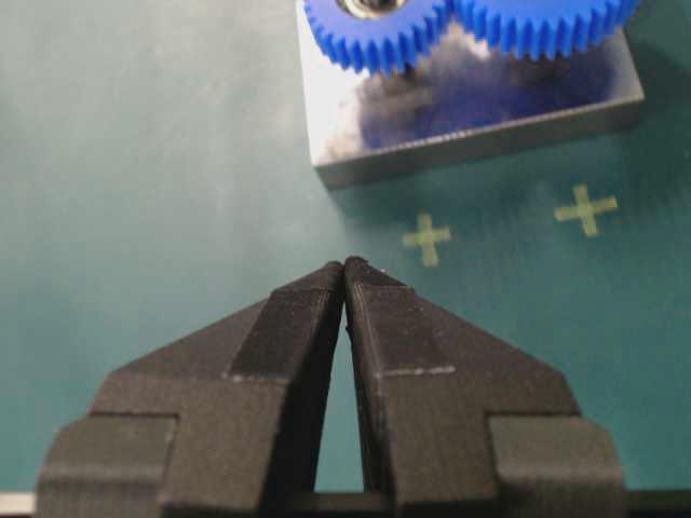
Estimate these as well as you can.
Estimate the distance between the camera and point [144, 25]. Tell me briefly.
It's 422 millimetres away.

Between point [138, 301] and point [688, 241], what's closest to the camera? Tell me briefly.
The nearer one is point [688, 241].

Give the depth of point [203, 234] relative to the camera. Tell me briefly.
Close to 358 millimetres.

What's the extra depth of point [499, 51] beyond point [520, 398]? Tell me briefly.
That's about 256 millimetres.

is the camera less than 800 millimetres away from point [151, 186]
yes

